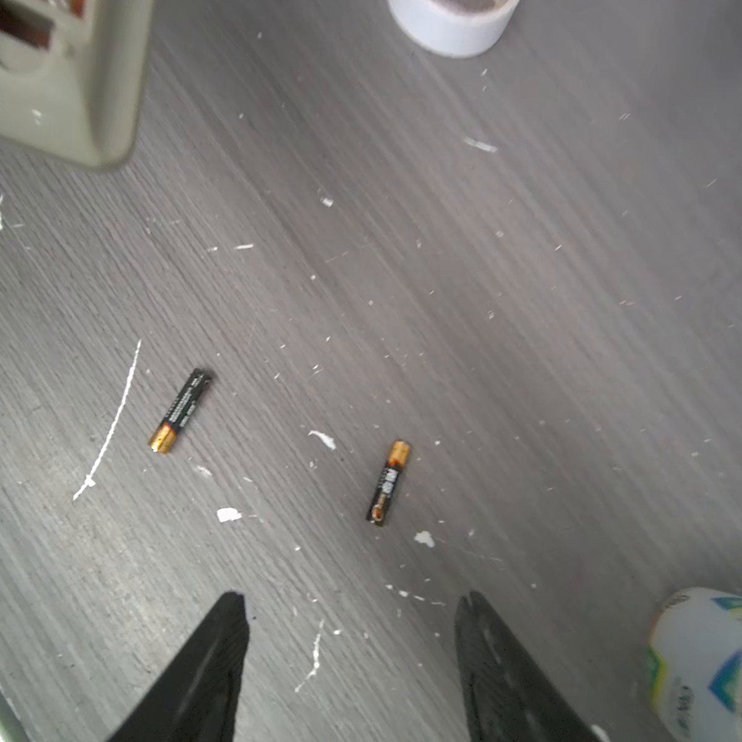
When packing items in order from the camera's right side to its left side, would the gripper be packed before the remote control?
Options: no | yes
yes
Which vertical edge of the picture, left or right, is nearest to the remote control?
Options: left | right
left
